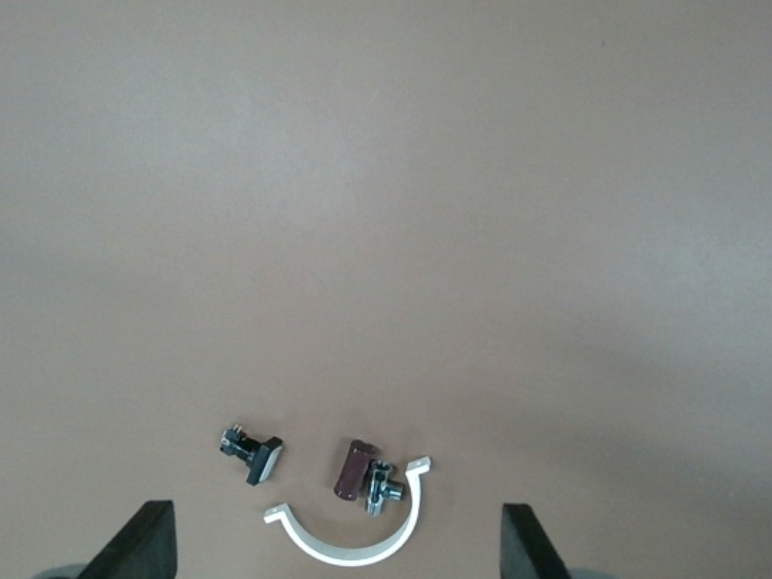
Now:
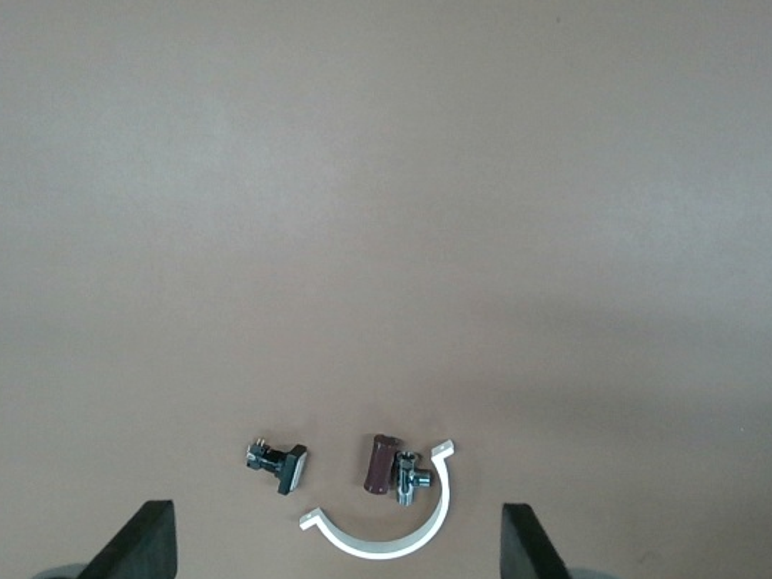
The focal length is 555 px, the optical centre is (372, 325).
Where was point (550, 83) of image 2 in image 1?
[584, 107]
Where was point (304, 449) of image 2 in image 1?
[280, 443]
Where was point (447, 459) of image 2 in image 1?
[422, 476]
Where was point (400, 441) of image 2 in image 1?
[377, 450]
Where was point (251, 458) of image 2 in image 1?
[226, 443]
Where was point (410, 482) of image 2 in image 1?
[381, 493]
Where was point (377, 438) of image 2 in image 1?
[354, 443]
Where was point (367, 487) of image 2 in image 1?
[337, 490]
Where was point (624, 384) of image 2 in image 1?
[615, 428]
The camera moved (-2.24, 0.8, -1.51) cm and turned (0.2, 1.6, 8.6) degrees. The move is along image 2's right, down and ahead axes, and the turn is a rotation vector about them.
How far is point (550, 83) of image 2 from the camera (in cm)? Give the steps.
Same point in image 1: (584, 107)
Lens distortion: small
Corrected for the turn = (584, 107) rotated by (-0.2, -1.6, -8.6) degrees = (532, 83)
Shift in x = 532 - 550 = -18 px
Pixels from centre = 532 - 372 = 160 px
Depth = (focal length * move right - pixels from centre * move ahead) / shift = (555 * (-2.24) - 160 * (-1.51)) / (-18) = (-1243.2 - (-241.6)) / (-18) = -1001.6 / (-18) = 55.6 cm
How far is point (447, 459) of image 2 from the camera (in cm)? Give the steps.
Same point in image 1: (422, 476)
Lens distortion: small
Corrected for the turn = (422, 476) rotated by (-0.2, -1.6, -8.6) degrees = (429, 470)
Shift in x = 429 - 447 = -18 px
Pixels from centre = 429 - 372 = 57 px
Depth = (focal length * move right - pixels from centre * move ahead) / shift = (555 * (-2.24) - 57 * (-1.51)) / (-18) = (-1243.2 - (-86.07)) / (-18) = -1157.13 / (-18) = 64.3 cm
